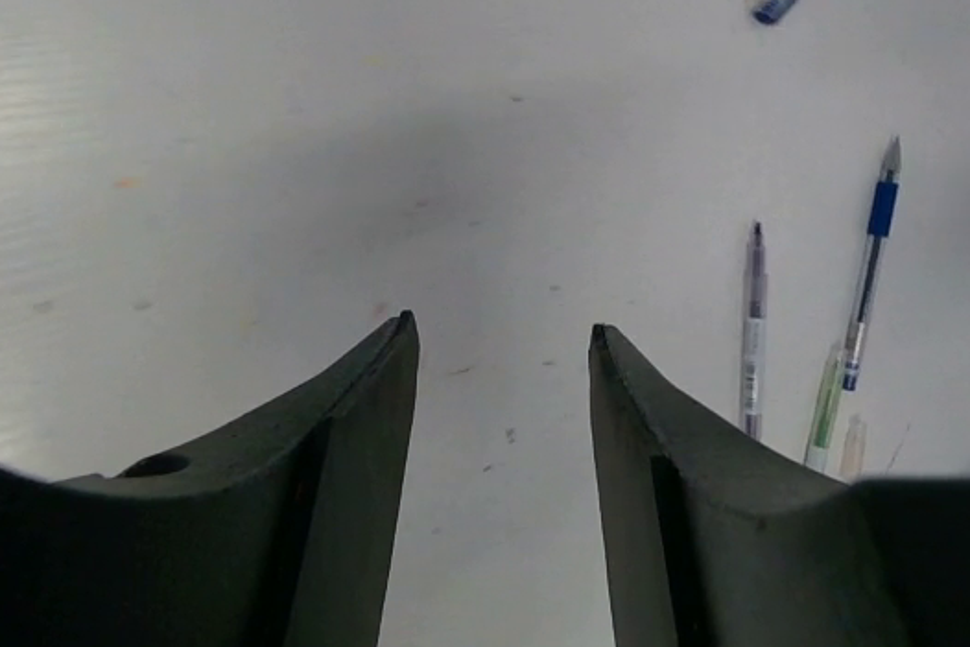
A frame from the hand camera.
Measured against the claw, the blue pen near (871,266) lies right.
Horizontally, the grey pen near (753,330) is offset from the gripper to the right.
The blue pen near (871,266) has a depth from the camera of 38.5 cm.
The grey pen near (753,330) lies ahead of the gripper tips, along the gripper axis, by 11.4 cm.
